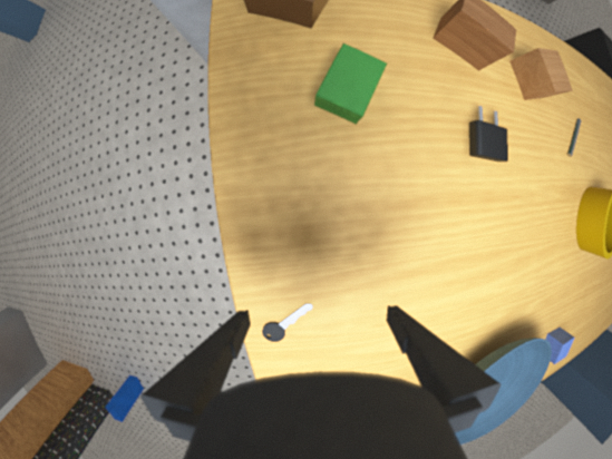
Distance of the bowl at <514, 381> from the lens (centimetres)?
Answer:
The estimated depth of the bowl at <514, 381> from the camera is 21.3 cm.
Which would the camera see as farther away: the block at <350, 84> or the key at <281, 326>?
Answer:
Comparing the block at <350, 84> with the key at <281, 326>, the object at greater depth is the key.
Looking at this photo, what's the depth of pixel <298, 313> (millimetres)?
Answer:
The distance from the camera to pixel <298, 313> is 192 mm.
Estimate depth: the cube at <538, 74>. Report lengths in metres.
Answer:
Relative to the camera, the cube at <538, 74> sits at a depth of 0.122 m.
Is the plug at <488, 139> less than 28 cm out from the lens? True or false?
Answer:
true
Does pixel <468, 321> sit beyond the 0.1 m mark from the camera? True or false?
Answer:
true
